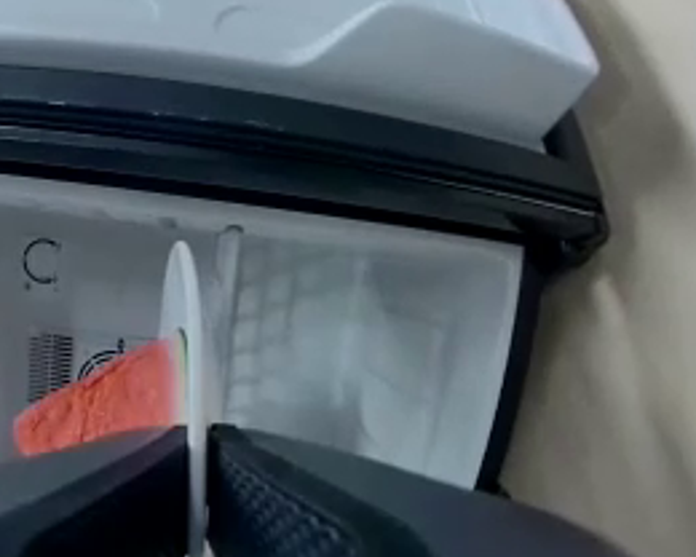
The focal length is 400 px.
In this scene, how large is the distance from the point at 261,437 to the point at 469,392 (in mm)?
214

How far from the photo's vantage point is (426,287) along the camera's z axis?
0.338 metres

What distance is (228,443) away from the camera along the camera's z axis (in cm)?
9.7

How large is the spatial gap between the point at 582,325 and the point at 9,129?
343 mm

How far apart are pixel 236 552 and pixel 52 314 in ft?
1.191

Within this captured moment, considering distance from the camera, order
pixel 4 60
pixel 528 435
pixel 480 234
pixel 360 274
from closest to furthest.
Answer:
1. pixel 4 60
2. pixel 480 234
3. pixel 528 435
4. pixel 360 274

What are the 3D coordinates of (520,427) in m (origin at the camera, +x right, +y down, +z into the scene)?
(0.133, 0.111, 0.310)

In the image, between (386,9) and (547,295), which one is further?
(547,295)

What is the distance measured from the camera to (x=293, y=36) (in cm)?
18.4

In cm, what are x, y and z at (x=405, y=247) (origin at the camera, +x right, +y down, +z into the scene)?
(3.3, -1.7, 24.1)

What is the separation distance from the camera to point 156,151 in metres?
0.141

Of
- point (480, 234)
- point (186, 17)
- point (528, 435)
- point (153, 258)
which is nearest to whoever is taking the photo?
point (186, 17)

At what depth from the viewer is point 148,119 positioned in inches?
5.28

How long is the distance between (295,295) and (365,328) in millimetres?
79

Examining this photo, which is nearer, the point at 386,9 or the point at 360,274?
the point at 386,9

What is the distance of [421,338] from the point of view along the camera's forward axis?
1.118 ft

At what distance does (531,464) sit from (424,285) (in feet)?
0.514

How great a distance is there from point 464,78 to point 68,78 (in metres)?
0.171

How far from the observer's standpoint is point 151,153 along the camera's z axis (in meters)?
0.141

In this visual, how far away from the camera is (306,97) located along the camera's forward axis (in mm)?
166

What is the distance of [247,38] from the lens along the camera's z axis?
17.4 centimetres

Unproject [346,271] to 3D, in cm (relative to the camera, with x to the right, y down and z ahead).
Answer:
(-0.1, -0.7, 44.5)

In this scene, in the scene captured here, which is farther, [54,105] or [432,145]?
[432,145]
